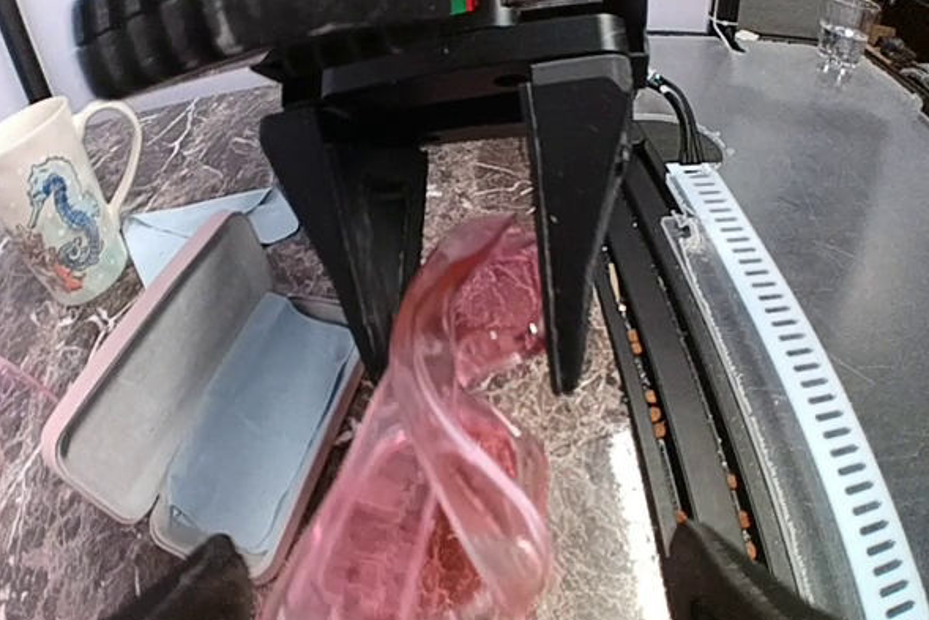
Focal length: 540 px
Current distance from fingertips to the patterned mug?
I'd put it at 35.0 cm.
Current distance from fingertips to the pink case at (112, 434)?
I'd put it at 18.0 cm.
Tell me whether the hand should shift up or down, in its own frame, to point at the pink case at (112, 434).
You'd move down.
